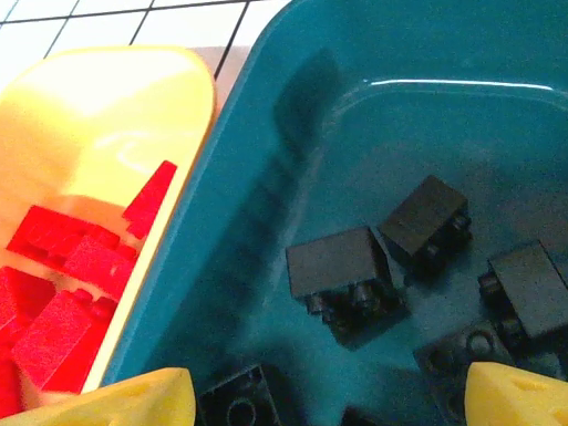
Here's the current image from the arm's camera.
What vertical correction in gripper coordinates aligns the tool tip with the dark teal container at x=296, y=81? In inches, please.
up 1.6 in

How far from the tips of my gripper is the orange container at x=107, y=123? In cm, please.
26.1 cm

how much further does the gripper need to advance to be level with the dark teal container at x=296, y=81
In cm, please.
15.7 cm

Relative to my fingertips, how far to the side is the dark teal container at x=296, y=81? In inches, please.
left 0.5 in

